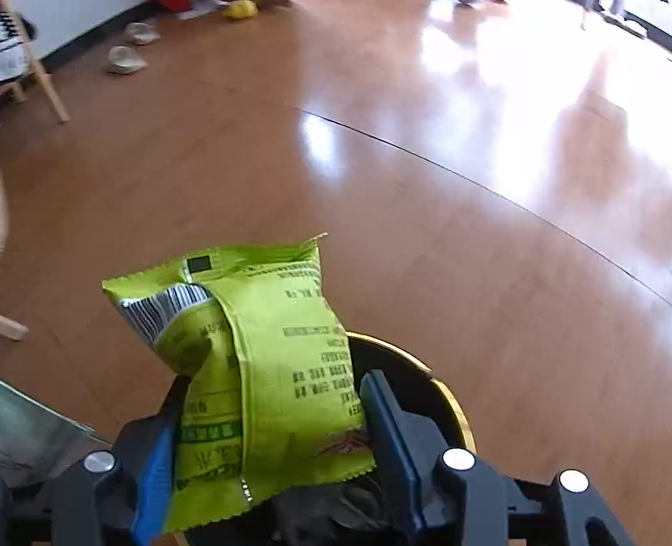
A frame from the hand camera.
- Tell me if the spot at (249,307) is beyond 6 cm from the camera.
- yep
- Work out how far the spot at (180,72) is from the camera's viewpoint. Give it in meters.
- 1.211 m
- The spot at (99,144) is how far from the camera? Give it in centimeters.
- 98.4 cm
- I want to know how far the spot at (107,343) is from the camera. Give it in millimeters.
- 616 mm
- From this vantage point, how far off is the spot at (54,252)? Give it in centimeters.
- 74.7 cm
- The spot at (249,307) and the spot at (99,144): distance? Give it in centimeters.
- 116.7 cm
